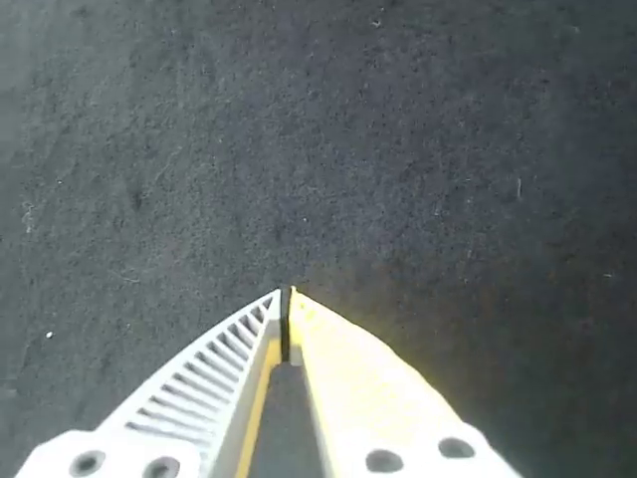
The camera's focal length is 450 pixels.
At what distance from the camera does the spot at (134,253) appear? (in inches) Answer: 7.6 in.
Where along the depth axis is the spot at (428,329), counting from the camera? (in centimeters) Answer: 15.1 cm.
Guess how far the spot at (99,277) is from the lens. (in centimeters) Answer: 19.6 cm.
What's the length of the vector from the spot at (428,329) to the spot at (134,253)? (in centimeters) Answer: 12.6 cm.
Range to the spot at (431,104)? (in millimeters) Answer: 175 mm.
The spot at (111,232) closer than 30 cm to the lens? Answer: Yes.
